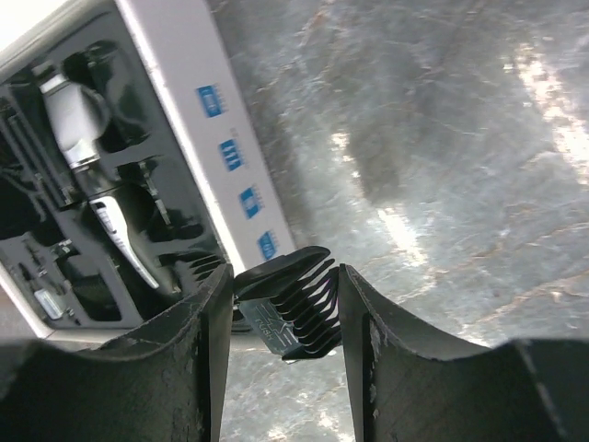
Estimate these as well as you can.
distance from camera to the spot at pixel (510, 324) ... 8.4 inches
camera depth of the spot at pixel (241, 253) ... 7.6 inches
depth at the spot at pixel (517, 63) ... 6.2 inches
estimated depth of the spot at pixel (229, 255) ... 7.6 inches
larger camera distance the spot at pixel (267, 23) or the spot at pixel (343, 414) ... the spot at pixel (343, 414)
